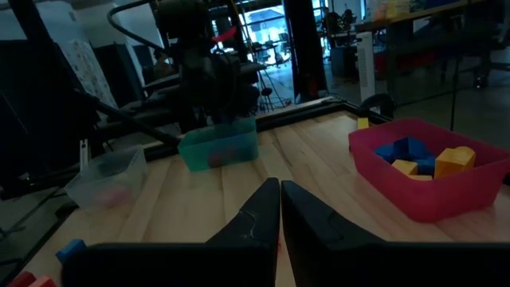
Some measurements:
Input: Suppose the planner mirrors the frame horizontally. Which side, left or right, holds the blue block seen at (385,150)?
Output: Left
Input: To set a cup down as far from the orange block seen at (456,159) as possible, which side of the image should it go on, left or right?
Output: Left
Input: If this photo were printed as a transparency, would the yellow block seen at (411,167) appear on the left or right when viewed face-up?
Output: Right
